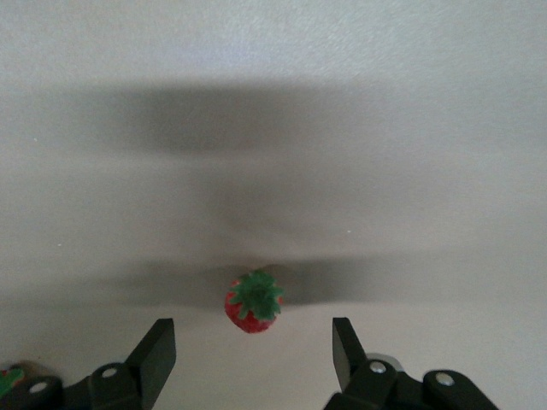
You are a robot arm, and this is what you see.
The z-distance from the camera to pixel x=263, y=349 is 216mm.
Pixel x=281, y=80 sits 155mm from the camera.
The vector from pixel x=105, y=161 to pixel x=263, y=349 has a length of 149mm.
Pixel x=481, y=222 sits 182mm from the camera.
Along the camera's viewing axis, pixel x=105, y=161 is 169mm out.
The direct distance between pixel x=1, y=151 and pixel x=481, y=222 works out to 257mm.
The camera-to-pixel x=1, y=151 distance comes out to 167mm.
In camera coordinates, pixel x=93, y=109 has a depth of 160mm.
